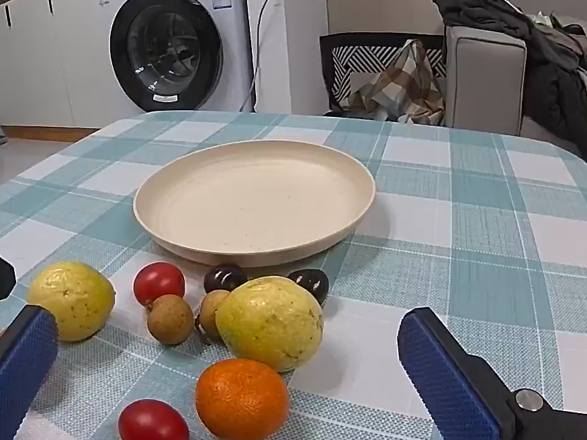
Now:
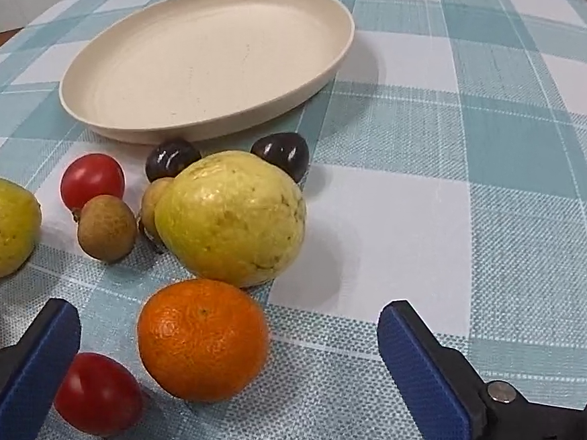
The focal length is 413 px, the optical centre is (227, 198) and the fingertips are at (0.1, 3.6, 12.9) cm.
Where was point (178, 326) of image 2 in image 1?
[231, 383]
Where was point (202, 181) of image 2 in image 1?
[257, 292]
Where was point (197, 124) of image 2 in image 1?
[247, 254]
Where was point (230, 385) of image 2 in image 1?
[260, 431]
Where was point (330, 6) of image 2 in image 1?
[358, 170]
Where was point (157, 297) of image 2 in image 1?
[217, 365]
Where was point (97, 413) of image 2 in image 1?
out of view
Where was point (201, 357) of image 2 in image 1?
[244, 405]
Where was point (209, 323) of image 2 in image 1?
[253, 384]
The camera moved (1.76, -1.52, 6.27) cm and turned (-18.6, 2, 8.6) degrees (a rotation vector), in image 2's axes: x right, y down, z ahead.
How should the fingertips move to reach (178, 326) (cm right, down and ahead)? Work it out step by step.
In image 1: (231, 383)
Lens distortion: too large to triangulate
Estimated depth ≈ 11.4 cm
Right of the camera ≈ -1.4 cm
Down from the camera ≈ 3.7 cm
Offset = (right, down, depth) - fingertips = (-1.4, 3.7, 11.4) - (0.1, 3.6, 12.9) = (-1.5, 0.1, -1.5) cm
Would the fingertips close on that exact spot? yes
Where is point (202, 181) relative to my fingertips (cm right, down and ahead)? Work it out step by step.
In image 1: (257, 292)
Lens distortion: small
Corrected for the turn = (257, 292) rotated by (18.6, -2, -8.6) degrees = (245, 152)
Parallax in x = 245 - 202 = 43 px
Pixels from centre = 245 - 227 = 18 px
Depth = (focal length * move right - pixels from centre * move ahead) / parallax = (413 * 1.76 - 18 * 6.27) / 43 = (726.88 - 112.86) / 43 = 614.02 / 43 = 14.3 cm
Right of the camera = (x - centre x) * depth / focal length = (202 - 227) * 14.3 / 413 = -0.9 cm
Down from the camera = (y - centre y) * depth / focal length = (181 - 198) * 14.3 / 413 = -0.6 cm
Offset = (right, down, depth) - fingertips = (-0.9, -0.6, 14.3) - (0.1, 3.6, 12.9) = (-1.0, -4.2, 1.4) cm
Would the fingertips close on that exact spot? no
